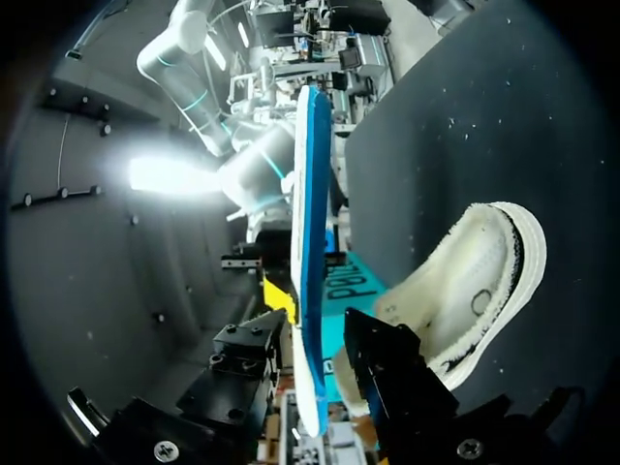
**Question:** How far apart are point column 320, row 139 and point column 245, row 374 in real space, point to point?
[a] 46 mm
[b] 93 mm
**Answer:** [b] 93 mm

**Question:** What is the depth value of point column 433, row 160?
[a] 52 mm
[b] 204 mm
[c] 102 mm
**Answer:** [b] 204 mm

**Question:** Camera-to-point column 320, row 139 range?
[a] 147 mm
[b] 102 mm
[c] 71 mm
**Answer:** [c] 71 mm

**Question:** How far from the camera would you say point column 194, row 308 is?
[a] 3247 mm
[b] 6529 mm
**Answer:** [a] 3247 mm

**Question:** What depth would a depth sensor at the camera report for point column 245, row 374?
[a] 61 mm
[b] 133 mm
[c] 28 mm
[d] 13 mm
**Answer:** [a] 61 mm

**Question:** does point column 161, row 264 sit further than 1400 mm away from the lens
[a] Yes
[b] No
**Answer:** [a] Yes

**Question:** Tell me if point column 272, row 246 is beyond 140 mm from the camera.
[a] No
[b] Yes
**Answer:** [b] Yes

